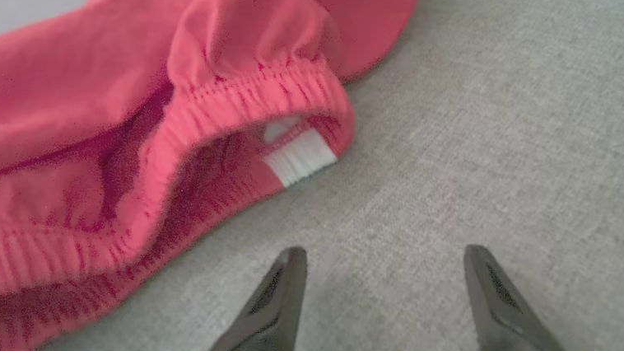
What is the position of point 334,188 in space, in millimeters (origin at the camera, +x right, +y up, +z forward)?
(8, -5, 142)

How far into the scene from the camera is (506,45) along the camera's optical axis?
0.574 feet

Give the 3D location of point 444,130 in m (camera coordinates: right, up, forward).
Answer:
(0.050, 0.017, 0.149)

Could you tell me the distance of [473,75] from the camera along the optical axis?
0.17m

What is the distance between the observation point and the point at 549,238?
3.90 inches

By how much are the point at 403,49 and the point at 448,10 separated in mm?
41

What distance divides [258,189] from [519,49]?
0.416 ft

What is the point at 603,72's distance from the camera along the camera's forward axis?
5.67 inches

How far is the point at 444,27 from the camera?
19.9 cm

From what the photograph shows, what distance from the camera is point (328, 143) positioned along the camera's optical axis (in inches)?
5.67

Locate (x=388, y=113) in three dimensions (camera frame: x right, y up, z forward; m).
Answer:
(0.032, 0.025, 0.166)

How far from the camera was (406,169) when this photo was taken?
0.14 metres

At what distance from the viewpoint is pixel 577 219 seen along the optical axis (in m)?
0.10

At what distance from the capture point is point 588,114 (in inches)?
5.17

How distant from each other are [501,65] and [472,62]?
0.043 ft
